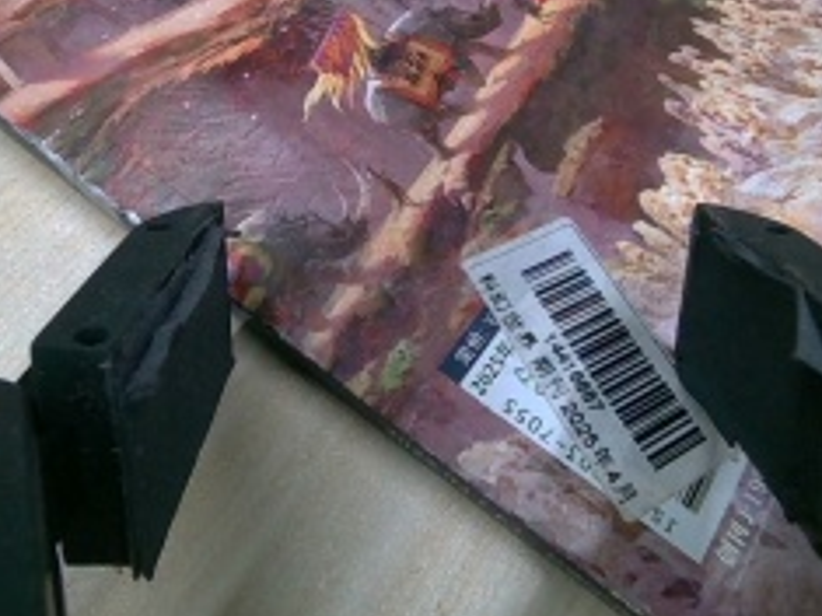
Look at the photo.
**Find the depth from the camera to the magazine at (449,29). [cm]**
13.8

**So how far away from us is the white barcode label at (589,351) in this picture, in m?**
0.110

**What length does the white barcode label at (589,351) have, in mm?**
41

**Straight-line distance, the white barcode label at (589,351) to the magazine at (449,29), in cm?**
6.3

